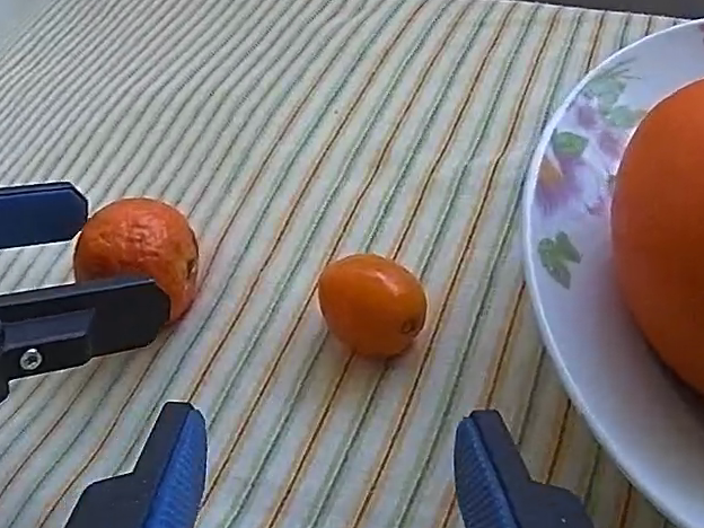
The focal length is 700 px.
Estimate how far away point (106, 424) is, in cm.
18.3
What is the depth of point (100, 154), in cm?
27.1
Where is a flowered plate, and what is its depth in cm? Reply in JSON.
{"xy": [544, 212], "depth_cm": 15.2}
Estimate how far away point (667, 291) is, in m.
0.12
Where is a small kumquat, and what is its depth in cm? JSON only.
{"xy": [372, 305], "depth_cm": 16.7}
